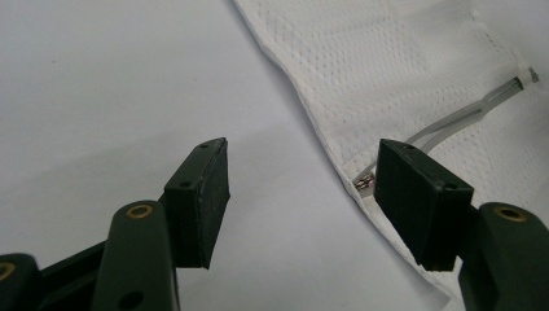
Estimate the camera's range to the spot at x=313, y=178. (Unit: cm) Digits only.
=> 16.4
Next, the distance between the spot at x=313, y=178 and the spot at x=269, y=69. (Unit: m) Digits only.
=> 0.077
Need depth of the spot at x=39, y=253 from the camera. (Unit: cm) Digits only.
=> 11.1
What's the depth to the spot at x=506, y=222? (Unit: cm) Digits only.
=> 6.5
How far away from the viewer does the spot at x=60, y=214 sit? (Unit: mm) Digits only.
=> 118
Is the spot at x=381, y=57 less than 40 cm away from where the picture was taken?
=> yes
